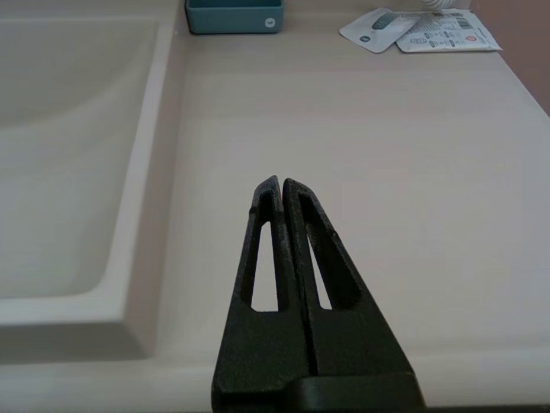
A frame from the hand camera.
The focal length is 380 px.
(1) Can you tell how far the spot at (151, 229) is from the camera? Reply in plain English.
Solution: It's 262 mm away.
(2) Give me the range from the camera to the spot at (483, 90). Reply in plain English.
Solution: Somewhere near 420 mm.
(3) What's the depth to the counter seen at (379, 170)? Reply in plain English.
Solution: Somewhere near 345 mm.
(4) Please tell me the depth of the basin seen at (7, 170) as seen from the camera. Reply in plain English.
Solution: Somewhere near 397 mm.
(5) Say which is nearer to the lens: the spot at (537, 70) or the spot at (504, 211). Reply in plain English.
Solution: The spot at (504, 211) is closer.
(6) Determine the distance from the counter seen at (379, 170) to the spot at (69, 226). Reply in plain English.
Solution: 288 mm
